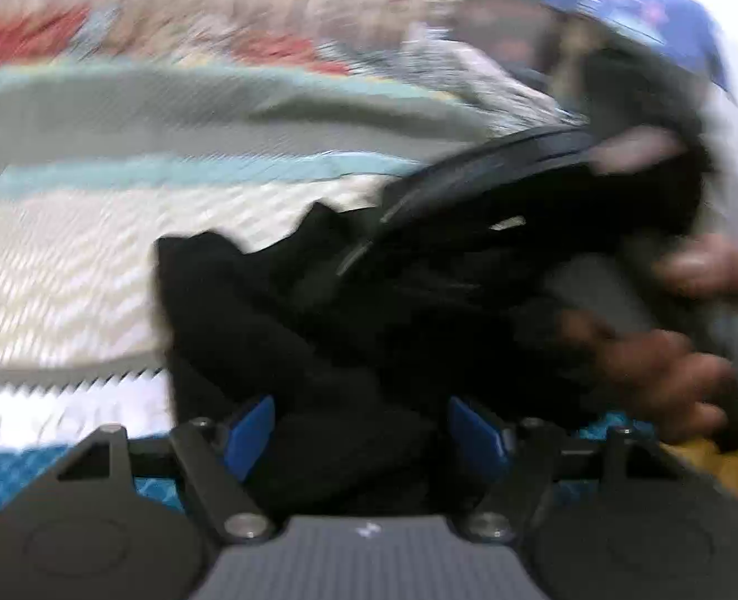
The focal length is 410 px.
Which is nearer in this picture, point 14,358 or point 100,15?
point 14,358

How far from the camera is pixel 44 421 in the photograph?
0.160m

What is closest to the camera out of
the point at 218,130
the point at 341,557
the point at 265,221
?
the point at 341,557

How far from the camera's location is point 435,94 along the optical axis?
86.0 cm

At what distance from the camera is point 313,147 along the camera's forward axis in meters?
0.617

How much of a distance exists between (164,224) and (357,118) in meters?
0.490

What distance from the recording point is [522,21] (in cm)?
108.5

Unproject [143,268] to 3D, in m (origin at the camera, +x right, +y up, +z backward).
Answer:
(-0.175, 0.025, -0.287)

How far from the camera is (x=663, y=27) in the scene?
2.159ft

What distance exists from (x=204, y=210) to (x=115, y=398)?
25.1 centimetres

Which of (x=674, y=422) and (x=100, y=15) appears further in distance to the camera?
(x=100, y=15)

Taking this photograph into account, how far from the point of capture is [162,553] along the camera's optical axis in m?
0.048

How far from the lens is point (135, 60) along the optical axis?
54.5cm

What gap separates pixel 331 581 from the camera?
0.047 metres

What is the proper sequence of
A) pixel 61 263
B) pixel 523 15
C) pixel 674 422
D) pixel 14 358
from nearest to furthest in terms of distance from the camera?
pixel 674 422, pixel 14 358, pixel 61 263, pixel 523 15

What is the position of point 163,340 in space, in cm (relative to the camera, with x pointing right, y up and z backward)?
(-12.8, -2.5, -23.6)

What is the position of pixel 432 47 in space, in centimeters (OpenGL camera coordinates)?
(21.7, 86.8, -122.5)

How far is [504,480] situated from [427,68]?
1360 millimetres

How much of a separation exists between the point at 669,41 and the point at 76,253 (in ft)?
3.941

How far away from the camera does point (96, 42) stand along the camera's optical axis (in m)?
0.668

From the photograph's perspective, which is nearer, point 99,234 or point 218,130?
point 99,234

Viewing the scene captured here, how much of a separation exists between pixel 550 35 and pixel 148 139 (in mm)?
1180

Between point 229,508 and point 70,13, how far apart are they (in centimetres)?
122.2
